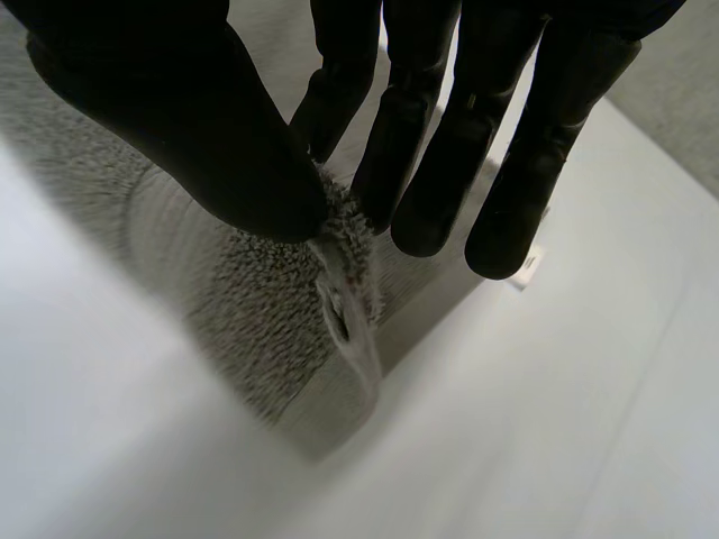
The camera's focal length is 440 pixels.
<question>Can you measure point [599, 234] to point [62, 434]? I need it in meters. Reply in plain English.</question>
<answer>Straight-line distance, point [599, 234] to point [62, 434]: 0.411 m.</answer>
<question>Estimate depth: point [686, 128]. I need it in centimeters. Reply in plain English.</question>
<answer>Relative to the camera, point [686, 128] sits at a depth of 56.2 cm.</answer>
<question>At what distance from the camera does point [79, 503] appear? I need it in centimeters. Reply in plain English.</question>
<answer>From the viewpoint of this photo, point [79, 503] is 18.5 cm away.</answer>
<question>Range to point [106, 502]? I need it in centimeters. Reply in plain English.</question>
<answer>In this image, the depth of point [106, 502] is roughly 18.8 cm.</answer>
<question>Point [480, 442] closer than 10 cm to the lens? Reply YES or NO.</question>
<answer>NO</answer>
